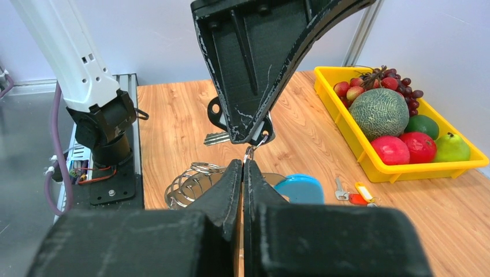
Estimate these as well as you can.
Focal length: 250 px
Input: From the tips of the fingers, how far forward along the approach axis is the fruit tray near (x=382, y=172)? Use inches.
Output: The remaining forward travel before the fingers are even with the fruit tray near (x=382, y=172) is 6.6 inches.
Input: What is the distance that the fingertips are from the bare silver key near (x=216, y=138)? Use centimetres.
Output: The bare silver key near (x=216, y=138) is located 3.3 centimetres from the end effector's fingertips.
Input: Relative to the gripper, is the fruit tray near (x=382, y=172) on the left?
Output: No
